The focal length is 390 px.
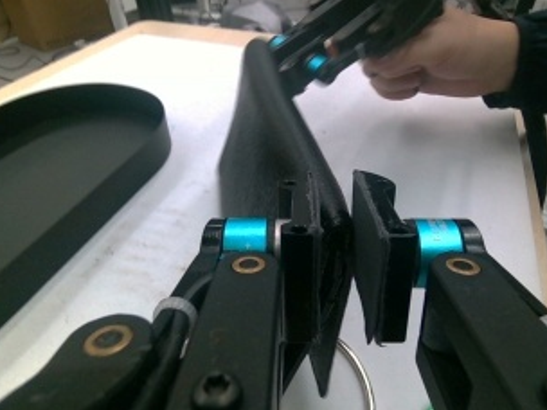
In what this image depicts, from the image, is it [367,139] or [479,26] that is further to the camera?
[367,139]

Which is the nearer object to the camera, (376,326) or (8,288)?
(376,326)

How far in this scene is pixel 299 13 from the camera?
271.5cm

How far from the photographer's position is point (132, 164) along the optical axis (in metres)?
0.286

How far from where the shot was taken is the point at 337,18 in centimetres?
26.0

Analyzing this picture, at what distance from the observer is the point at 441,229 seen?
0.271ft

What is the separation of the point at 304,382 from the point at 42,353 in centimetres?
13.5

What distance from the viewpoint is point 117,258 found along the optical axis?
0.831 ft

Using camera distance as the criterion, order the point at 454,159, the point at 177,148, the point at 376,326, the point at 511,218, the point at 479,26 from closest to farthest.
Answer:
the point at 376,326
the point at 511,218
the point at 479,26
the point at 454,159
the point at 177,148

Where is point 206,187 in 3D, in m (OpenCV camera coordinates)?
(-0.051, -0.013, 0.301)

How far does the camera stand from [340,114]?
379 mm

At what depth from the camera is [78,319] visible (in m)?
0.221

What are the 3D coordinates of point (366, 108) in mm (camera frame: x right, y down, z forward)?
(93, -96, 385)

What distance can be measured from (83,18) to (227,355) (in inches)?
110.35

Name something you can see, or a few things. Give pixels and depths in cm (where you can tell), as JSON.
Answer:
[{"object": "pouch", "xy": [269, 139]}, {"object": "tray wall", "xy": [143, 148], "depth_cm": 29.3}]

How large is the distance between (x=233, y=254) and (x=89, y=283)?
0.194 m

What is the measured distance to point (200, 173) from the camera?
31.6cm

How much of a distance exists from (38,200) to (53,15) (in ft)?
8.030
